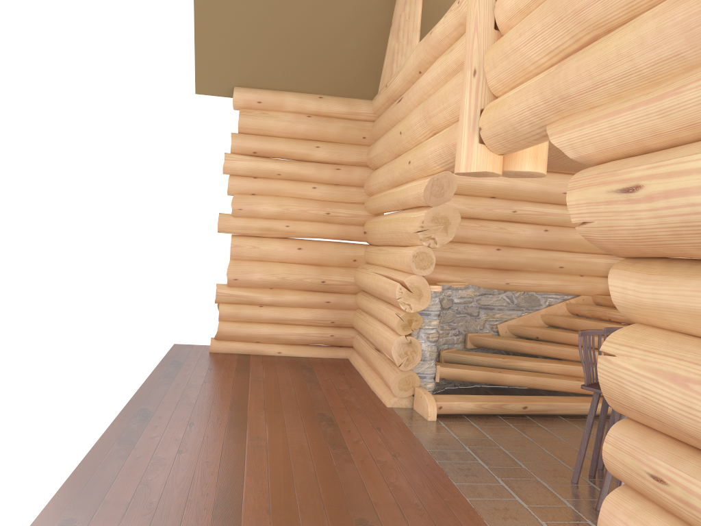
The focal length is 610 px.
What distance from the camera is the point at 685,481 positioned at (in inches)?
94.1

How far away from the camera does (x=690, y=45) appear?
8.45 feet

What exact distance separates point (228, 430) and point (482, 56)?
4207mm

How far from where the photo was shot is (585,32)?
11.6 feet

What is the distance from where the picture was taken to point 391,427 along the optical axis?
654 cm

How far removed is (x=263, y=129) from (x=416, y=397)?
5142 millimetres

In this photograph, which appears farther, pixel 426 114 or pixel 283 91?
pixel 283 91

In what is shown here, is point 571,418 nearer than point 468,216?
Yes

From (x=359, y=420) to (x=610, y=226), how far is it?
4.36 m

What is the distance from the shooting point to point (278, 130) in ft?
32.7

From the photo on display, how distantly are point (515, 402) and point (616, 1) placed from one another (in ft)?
16.7

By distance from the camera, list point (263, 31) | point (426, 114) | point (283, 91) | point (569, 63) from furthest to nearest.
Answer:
point (283, 91) → point (263, 31) → point (426, 114) → point (569, 63)

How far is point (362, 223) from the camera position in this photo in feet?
33.8

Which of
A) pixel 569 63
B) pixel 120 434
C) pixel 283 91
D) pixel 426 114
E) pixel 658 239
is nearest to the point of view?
pixel 658 239

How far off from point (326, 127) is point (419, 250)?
12.5 feet

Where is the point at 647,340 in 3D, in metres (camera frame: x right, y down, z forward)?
(1.34, 0.35, 2.74)

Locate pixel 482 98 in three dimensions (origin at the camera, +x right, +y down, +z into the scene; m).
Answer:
(1.09, -1.35, 4.99)

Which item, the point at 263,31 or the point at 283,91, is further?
the point at 283,91

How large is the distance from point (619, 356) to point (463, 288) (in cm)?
586

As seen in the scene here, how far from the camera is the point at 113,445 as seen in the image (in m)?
5.39

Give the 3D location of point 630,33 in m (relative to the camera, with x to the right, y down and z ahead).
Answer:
(1.36, -1.11, 2.94)

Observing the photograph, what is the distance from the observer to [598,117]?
10.6ft

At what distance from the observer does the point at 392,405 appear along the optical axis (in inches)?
290
